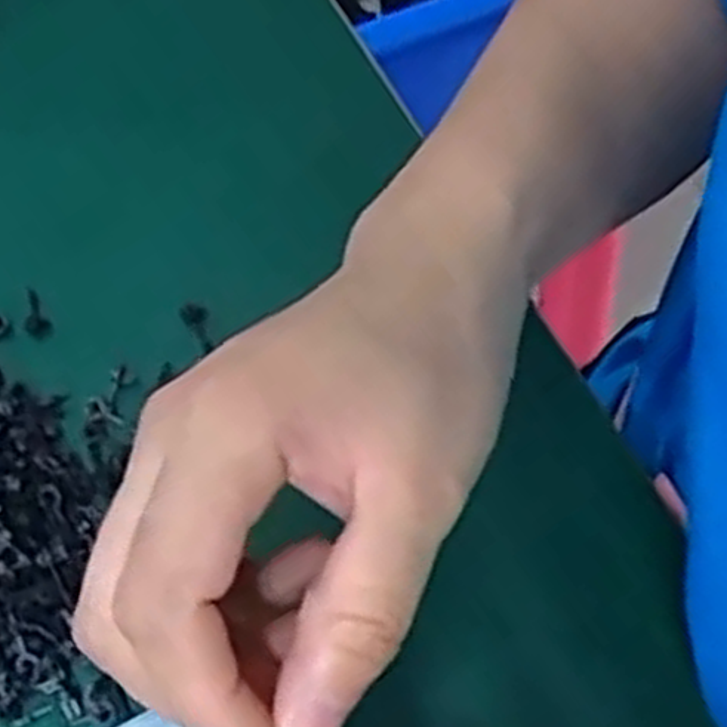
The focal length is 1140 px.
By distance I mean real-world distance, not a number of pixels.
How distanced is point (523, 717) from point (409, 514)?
8.9 centimetres

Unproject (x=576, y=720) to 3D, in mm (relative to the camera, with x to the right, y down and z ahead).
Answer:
(53, 89, 285)

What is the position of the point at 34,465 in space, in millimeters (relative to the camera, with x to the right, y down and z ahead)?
(-90, 28, 306)

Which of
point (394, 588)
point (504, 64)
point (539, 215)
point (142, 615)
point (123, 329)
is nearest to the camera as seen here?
point (142, 615)

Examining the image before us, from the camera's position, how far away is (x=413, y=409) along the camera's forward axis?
22.8 cm

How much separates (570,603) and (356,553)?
92 mm

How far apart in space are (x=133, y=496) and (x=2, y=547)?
86 mm

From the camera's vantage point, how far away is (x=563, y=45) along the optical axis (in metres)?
0.313

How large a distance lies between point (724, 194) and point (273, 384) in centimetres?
10.5

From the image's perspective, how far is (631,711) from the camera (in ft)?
0.937

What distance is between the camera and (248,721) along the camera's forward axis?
21.2 cm

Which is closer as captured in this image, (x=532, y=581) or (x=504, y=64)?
(x=532, y=581)

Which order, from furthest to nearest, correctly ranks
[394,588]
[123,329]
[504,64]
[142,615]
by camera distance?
[123,329] > [504,64] > [394,588] > [142,615]

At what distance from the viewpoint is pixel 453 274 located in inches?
9.64

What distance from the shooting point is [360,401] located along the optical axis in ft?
0.727

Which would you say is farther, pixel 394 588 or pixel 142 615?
pixel 394 588

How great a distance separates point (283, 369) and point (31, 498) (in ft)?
0.358

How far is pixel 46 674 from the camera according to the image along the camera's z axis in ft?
0.936

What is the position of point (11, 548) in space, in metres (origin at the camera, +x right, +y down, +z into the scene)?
(-0.092, 0.048, 0.291)

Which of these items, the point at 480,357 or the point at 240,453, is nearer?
the point at 240,453

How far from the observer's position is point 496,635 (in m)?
0.289

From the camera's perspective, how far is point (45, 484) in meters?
0.302

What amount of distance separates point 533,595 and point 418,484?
80 mm
